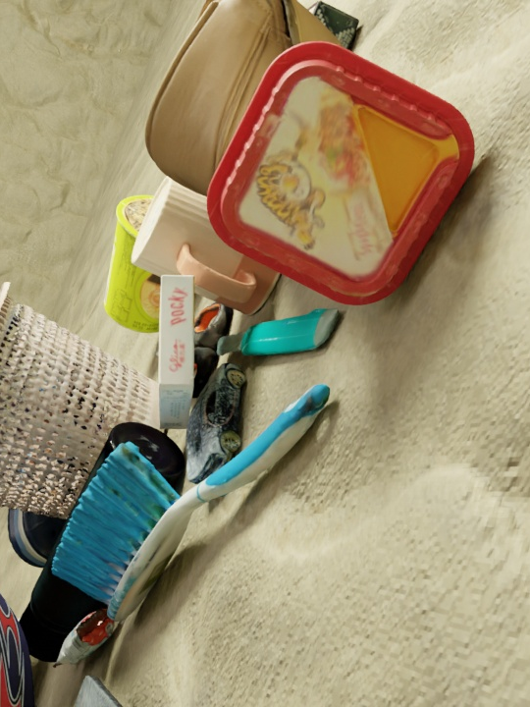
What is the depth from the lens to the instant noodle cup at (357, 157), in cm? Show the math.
Edge pixels: (389, 71), (283, 276)
Real size across the line of sight ≈ 12.9 cm
Size in the image = √((389 - 283)² + (276 - 71)²) = 231 px
Focal length ≈ 900 px
Distance from the camera = focal length · real size / size in the image = 900 · 12.9 / 231 = 50.3 cm
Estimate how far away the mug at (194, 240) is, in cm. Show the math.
Edge pixels: (143, 219), (276, 282)
Real size across the line of sight ≈ 11.7 cm
Size in the image = √((276 - 143)² + (282 - 219)²) = 147 px
Distance from the camera = focal length · real size / size in the image = 900 · 11.7 / 147 = 71.6 cm
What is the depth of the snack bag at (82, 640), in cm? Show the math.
Edge pixels: (54, 664), (108, 616)
Real size across the line of sight ≈ 6.2 cm
Size in the image = √((108 - 54)² + (664 - 616)²) = 72 px
Distance from the camera = focal length · real size / size in the image = 900 · 6.2 / 72 = 77.5 cm
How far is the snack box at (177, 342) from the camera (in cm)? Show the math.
Edge pixels: (175, 274), (175, 428)
Real size across the line of sight ≈ 12.1 cm
Size in the image = 428 - 274 = 154 px
Distance from the camera = focal length · real size / size in the image = 900 · 12.1 / 154 = 70.7 cm
